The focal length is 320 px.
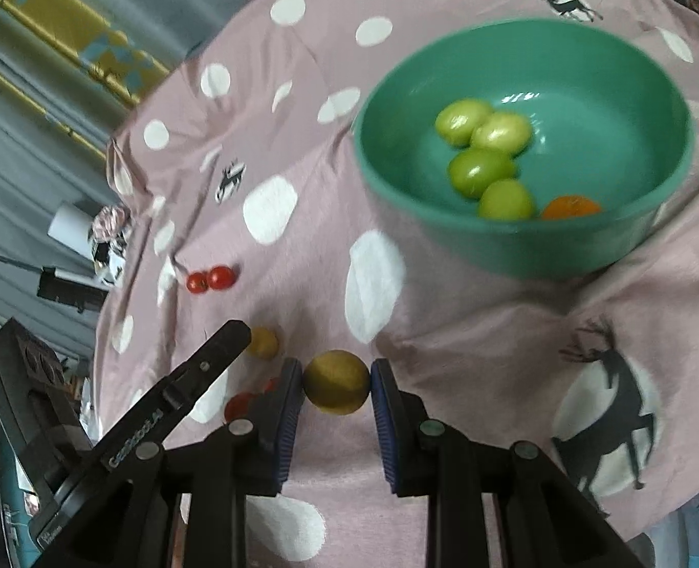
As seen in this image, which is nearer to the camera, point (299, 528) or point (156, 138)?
point (299, 528)

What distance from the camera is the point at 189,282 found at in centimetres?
33.5

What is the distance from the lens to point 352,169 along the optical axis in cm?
24.2

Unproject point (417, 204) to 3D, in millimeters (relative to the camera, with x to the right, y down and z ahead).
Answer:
(28, -33, 125)

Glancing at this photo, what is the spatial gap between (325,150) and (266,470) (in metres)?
0.262

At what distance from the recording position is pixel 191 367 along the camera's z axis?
0.448ft

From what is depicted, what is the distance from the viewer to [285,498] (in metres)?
0.156

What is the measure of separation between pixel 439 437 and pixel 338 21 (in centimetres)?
61.1

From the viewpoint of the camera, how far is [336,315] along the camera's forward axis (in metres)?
0.221

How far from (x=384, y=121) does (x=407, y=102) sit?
3.3 centimetres

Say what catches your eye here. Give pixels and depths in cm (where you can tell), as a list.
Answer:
- pink dotted cloth (438, 322): 15.3 cm
- yellow fruit (334, 383): 11.0 cm
- red tomato (240, 406)
- green bowl (517, 246): 10.9 cm

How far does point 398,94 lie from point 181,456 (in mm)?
243

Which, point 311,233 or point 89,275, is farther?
point 89,275

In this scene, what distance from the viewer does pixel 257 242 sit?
0.324m

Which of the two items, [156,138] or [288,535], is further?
[156,138]

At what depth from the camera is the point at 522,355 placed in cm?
13.1

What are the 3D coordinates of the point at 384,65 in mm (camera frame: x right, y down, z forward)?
(50, -301, 354)

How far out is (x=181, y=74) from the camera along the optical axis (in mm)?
464
